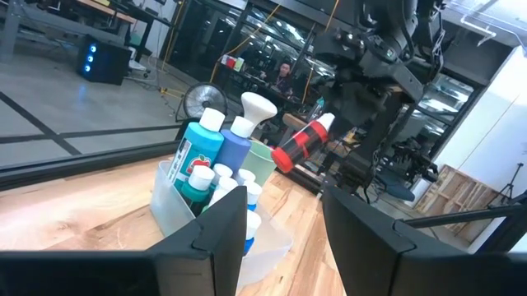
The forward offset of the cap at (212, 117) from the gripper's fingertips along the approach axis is 23.4 centimetres.
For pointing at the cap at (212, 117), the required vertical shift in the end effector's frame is down.
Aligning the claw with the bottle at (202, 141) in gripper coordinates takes 8.9 centimetres to the left and 4.6 centimetres down.
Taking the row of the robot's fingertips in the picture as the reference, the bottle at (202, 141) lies above it.
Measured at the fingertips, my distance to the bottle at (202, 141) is 23.9 centimetres.
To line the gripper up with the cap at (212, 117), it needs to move 7.7 centimetres to the left.
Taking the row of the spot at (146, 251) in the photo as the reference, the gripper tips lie above it.
